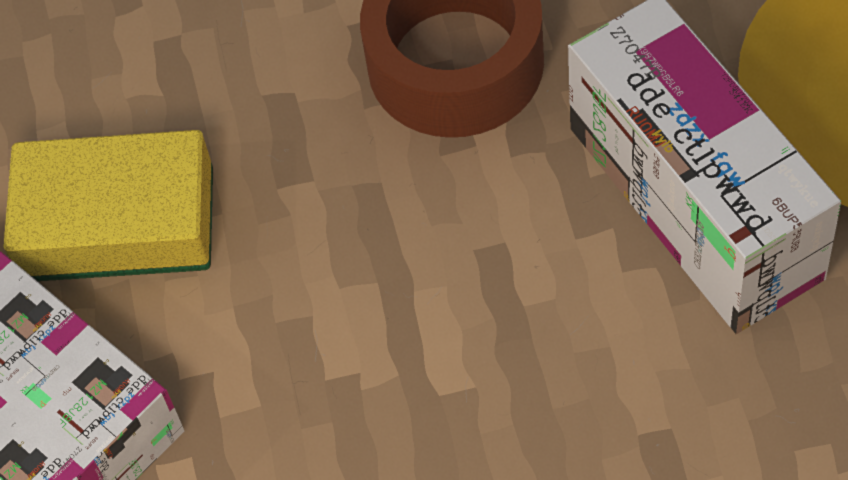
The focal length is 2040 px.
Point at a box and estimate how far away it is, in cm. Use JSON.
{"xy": [701, 163], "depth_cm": 108.6}
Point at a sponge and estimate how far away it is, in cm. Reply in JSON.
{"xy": [110, 206], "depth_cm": 115.7}
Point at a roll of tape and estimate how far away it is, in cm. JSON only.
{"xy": [453, 91], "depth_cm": 116.8}
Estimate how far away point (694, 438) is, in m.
1.103
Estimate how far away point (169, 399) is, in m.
1.090
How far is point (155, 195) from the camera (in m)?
1.158
